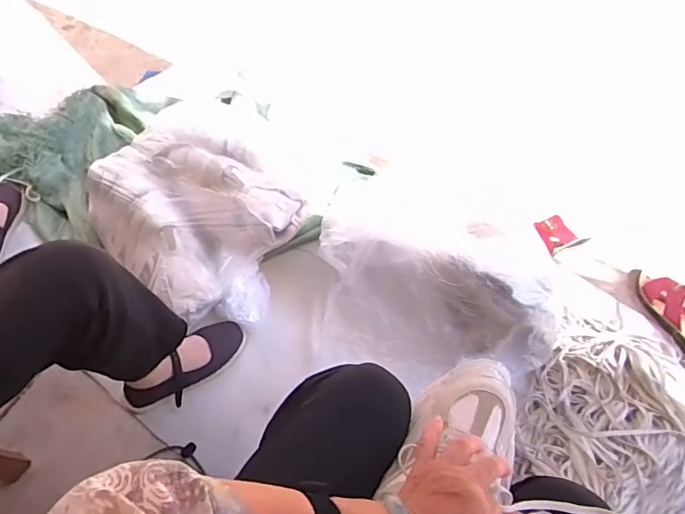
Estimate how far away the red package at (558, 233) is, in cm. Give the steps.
Opposite edges: (547, 218), (565, 247)
True size ≈ 7.7 cm
Apparent size = √((565 − 547)² + (247 − 218)²) = 34 px
Focal length ≈ 510 px
Distance = focal length × true size / apparent size = 510 × 7.7 / 34 = 115.5 cm
